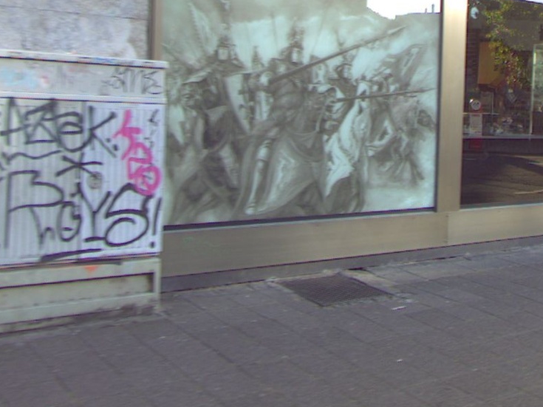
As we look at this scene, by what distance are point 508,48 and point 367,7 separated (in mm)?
10846

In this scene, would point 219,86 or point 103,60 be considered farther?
point 219,86

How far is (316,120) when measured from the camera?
5.84m

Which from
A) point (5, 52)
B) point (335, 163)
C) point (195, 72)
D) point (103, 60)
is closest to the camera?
point (5, 52)

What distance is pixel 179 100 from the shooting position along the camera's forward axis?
512 centimetres

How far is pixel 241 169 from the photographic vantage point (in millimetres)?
5521

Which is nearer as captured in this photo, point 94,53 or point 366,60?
point 94,53

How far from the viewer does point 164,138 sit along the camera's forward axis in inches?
201

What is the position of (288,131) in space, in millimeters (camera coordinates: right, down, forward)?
(133, -548, 5728)

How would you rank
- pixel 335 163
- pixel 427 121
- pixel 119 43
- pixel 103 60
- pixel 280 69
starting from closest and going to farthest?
pixel 103 60, pixel 119 43, pixel 280 69, pixel 335 163, pixel 427 121

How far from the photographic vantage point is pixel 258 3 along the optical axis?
5.42 m

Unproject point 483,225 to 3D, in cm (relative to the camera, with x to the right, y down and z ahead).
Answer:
(205, 19, 720)

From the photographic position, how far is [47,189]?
4331mm

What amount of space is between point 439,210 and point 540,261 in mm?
984

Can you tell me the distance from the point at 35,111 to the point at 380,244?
130 inches

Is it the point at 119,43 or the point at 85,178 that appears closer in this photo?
the point at 85,178

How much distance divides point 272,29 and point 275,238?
1581mm

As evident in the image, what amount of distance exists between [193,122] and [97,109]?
0.95 meters

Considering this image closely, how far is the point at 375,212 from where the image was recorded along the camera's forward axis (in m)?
6.26

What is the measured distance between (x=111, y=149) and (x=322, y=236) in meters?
2.23

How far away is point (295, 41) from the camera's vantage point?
567 cm

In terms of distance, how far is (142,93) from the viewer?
458 cm

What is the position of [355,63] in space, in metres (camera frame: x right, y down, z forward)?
(0.71, -1.12, 6.04)
